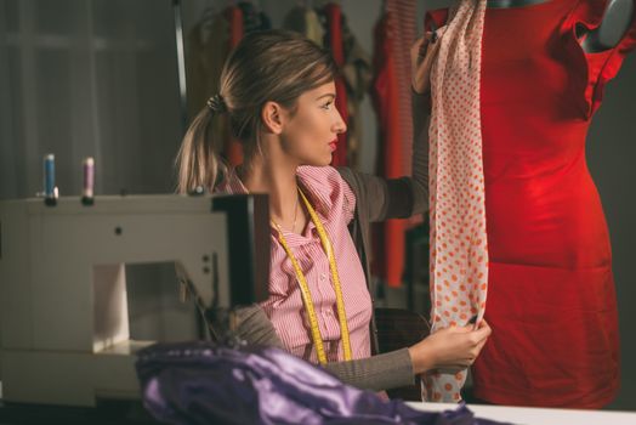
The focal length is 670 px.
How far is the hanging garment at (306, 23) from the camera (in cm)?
269.5
